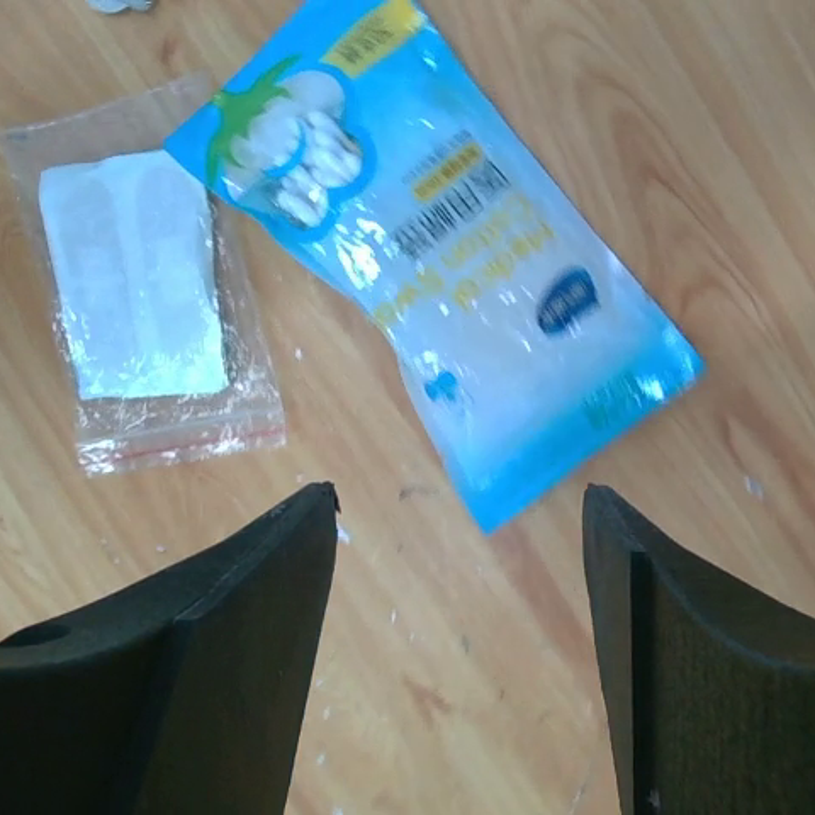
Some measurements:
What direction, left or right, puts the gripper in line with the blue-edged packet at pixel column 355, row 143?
Left for the blue-edged packet at pixel column 355, row 143.

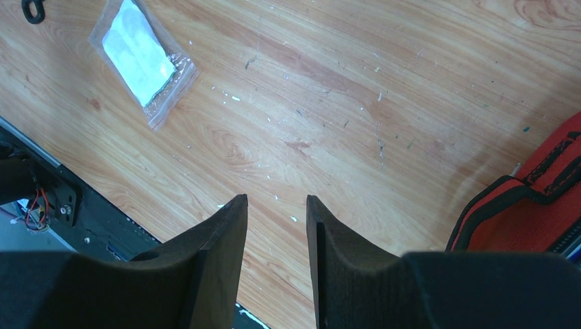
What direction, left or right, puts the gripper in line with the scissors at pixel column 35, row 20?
Left for the scissors at pixel column 35, row 20.

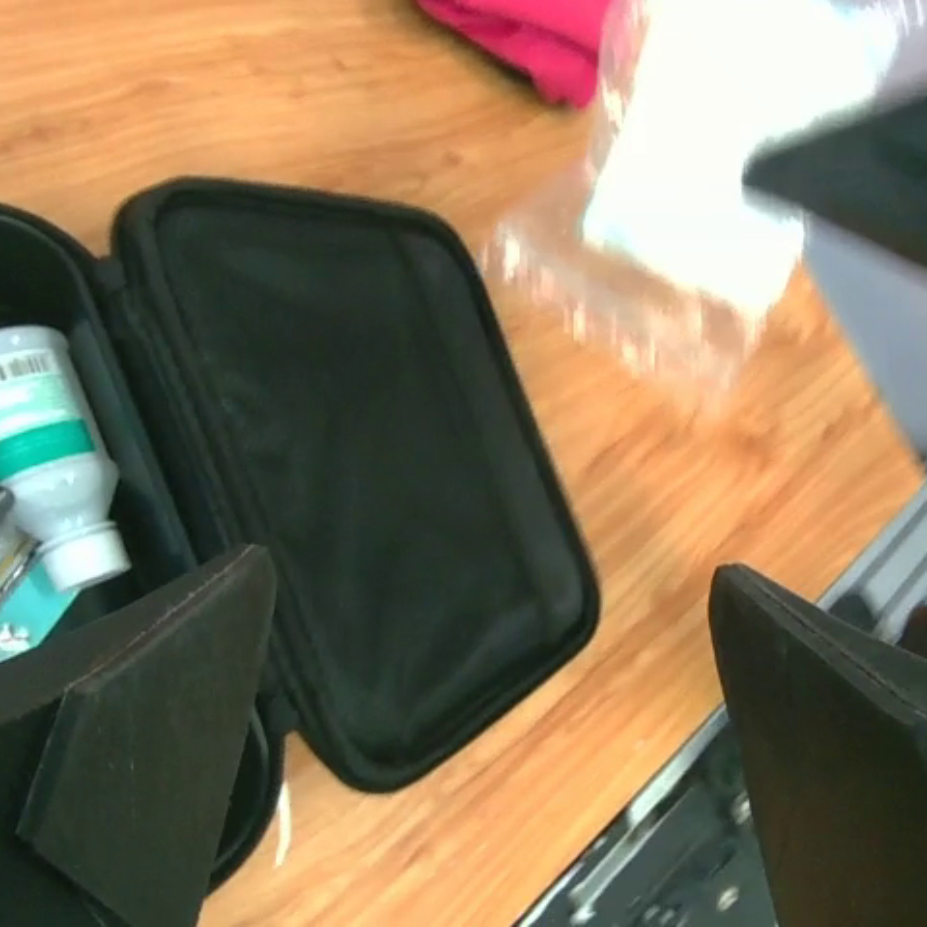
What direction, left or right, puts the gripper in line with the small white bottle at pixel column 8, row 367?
Left for the small white bottle at pixel column 8, row 367.

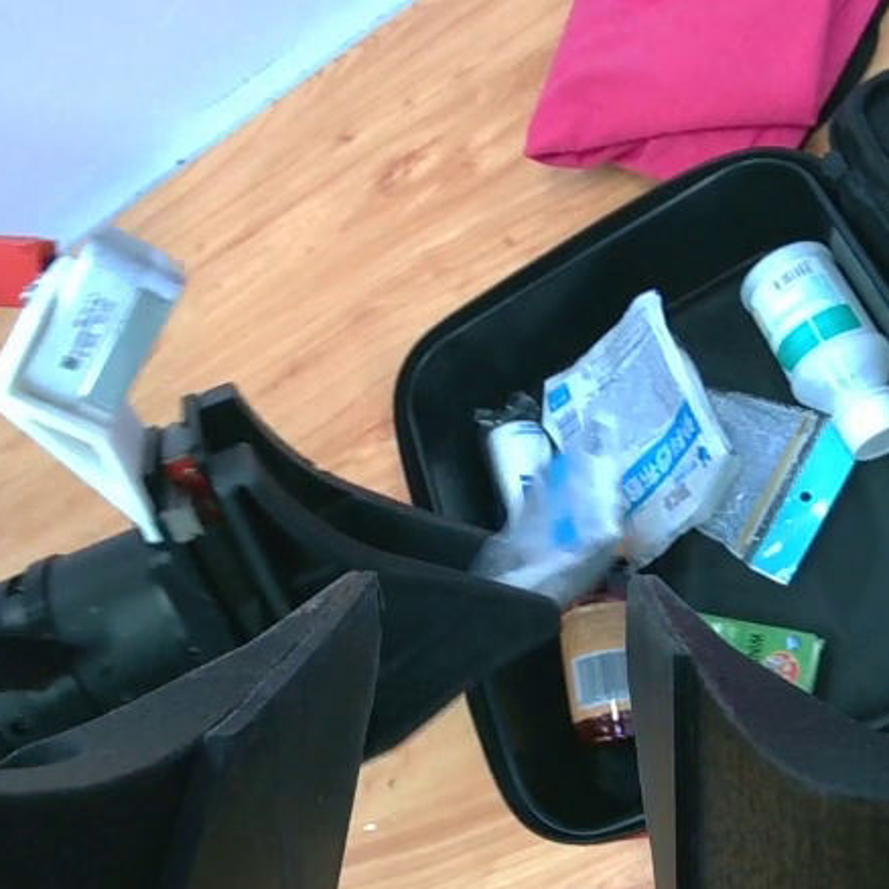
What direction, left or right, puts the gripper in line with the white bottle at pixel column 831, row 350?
Right for the white bottle at pixel column 831, row 350.

